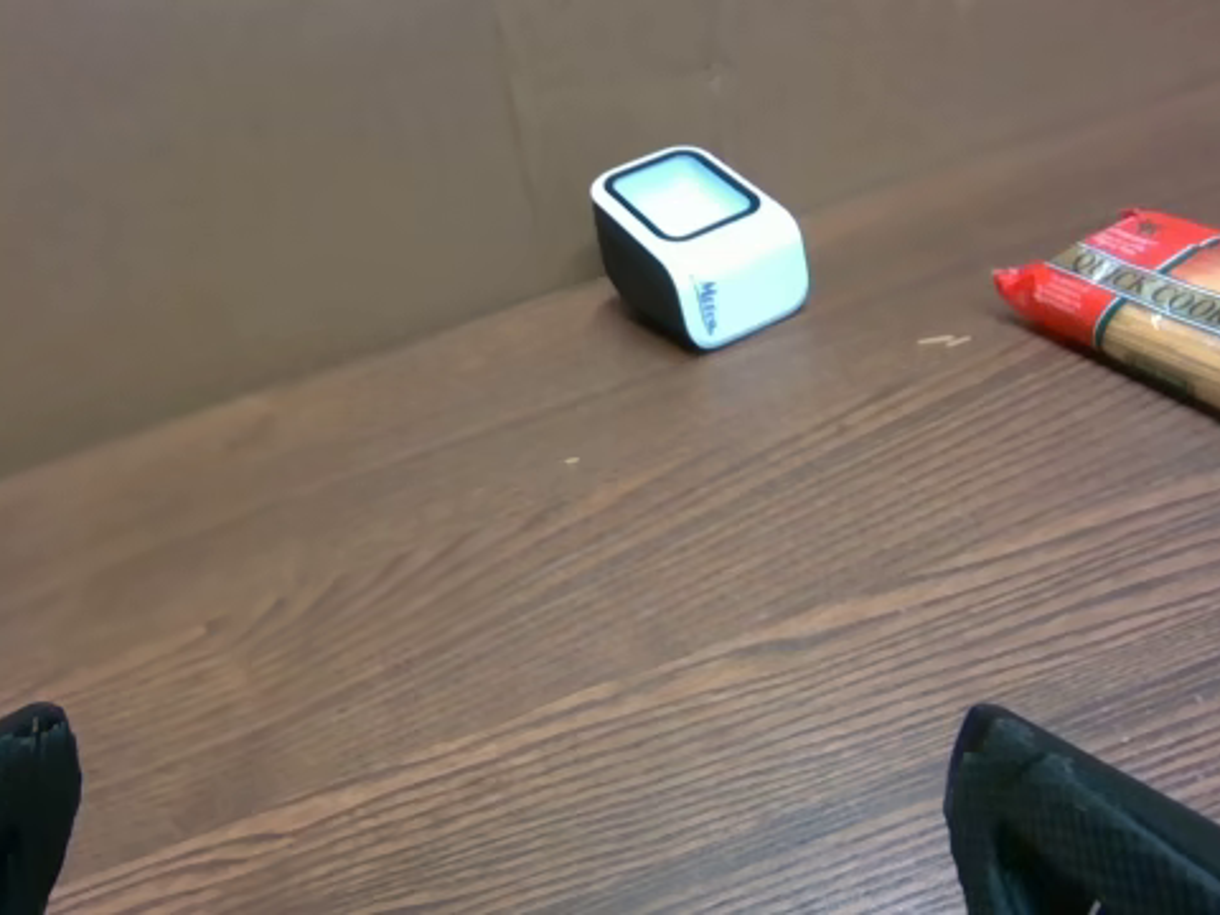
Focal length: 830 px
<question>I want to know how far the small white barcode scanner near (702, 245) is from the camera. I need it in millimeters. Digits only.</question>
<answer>475</answer>
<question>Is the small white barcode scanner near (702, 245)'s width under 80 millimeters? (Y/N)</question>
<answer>N.</answer>
